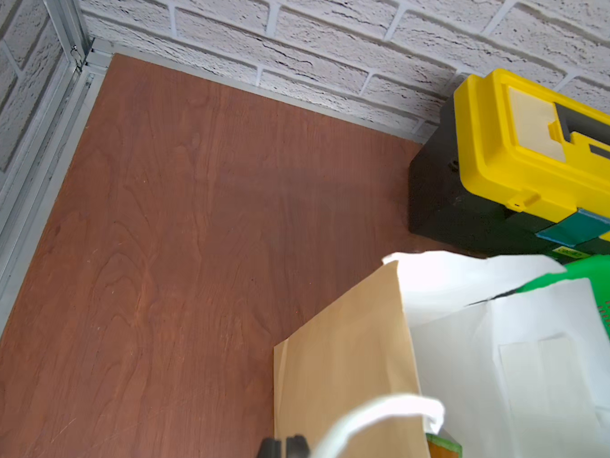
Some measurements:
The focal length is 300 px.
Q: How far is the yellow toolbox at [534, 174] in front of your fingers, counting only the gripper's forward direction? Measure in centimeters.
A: 29.8
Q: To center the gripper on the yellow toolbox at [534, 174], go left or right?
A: right
